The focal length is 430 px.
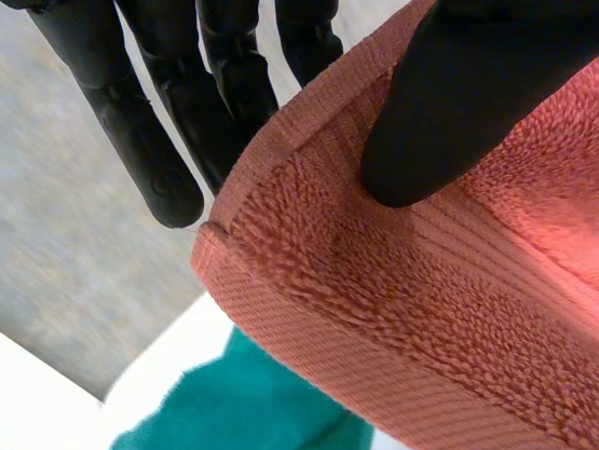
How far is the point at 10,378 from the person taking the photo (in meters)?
0.527

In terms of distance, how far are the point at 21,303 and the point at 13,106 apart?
10.97 inches

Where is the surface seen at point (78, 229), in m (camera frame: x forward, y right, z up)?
(0.609, -0.323, -0.006)

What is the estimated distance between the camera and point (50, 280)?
0.609m

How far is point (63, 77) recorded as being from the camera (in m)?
0.562

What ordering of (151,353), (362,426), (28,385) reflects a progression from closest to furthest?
(362,426) → (28,385) → (151,353)

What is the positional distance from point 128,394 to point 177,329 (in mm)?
112

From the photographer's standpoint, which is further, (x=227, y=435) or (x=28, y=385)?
(x=28, y=385)

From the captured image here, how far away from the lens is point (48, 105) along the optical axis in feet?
1.846

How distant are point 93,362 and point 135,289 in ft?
0.434

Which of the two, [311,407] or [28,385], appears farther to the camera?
[28,385]

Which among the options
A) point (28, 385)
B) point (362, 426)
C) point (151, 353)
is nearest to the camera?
point (362, 426)

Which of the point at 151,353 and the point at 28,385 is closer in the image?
the point at 28,385

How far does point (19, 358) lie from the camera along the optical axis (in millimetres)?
575

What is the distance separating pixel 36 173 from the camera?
57.4cm

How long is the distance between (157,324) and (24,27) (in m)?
0.460

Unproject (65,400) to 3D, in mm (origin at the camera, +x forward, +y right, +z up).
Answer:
(581, -326, -245)

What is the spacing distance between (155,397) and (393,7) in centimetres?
70.9

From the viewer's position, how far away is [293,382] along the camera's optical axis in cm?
32.1

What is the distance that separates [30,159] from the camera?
1.865 ft

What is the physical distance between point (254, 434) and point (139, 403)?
1.061 ft

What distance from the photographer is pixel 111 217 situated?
0.622 meters

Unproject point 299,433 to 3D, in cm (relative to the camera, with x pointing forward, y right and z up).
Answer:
(30.0, 0.0, -14.8)
